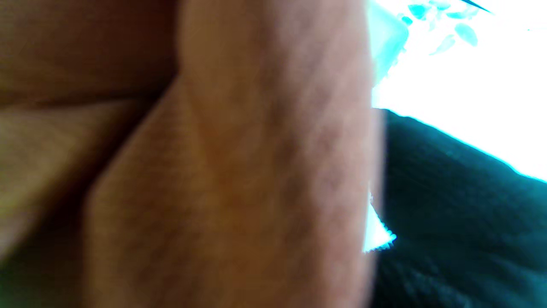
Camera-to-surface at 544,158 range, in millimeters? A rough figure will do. Looks like 605 mm.
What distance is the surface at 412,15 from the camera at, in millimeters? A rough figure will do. 799 mm or so.
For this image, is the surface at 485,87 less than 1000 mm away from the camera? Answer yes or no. yes
